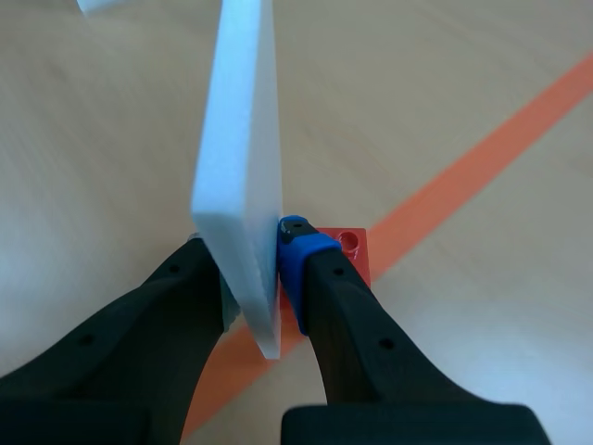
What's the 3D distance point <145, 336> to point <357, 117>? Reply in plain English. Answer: It comes to 18.9 cm.
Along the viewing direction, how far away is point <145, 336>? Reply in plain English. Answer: 6.8 cm from the camera.
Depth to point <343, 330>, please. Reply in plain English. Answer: Maybe 6.7 cm.
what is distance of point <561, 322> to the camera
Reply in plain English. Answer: The depth is 15.9 cm.
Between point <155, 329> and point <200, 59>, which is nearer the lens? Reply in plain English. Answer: point <155, 329>
